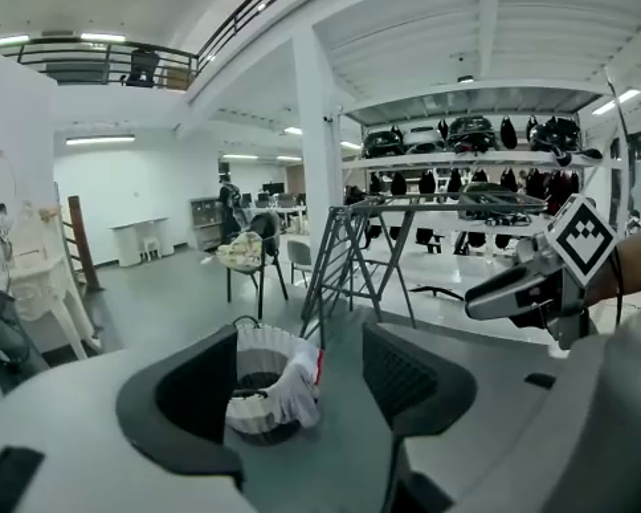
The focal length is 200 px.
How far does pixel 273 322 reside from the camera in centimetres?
150.1

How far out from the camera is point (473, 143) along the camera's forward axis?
0.885 metres

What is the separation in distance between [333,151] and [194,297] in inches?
75.02

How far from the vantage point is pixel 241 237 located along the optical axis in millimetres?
1515

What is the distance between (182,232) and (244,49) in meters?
3.502

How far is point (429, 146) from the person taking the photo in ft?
3.630

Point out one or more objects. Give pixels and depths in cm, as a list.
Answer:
- basket [253,353]: 89.1 cm
- garment [298,387]: 60.5 cm

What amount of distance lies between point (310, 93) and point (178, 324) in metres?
2.138

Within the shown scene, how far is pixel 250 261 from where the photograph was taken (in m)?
1.446

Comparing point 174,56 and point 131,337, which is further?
point 174,56

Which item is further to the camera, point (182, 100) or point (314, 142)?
point (182, 100)

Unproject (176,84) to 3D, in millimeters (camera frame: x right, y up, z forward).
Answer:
(-2307, 2748, 1998)

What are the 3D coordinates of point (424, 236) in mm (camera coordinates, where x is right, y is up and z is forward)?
(954, 161, 1741)

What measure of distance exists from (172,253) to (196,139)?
8.204 ft

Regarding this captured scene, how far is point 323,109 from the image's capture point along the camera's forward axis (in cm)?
122.4

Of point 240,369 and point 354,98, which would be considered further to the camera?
point 354,98

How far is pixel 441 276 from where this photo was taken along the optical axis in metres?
1.369

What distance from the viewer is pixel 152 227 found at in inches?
110.71
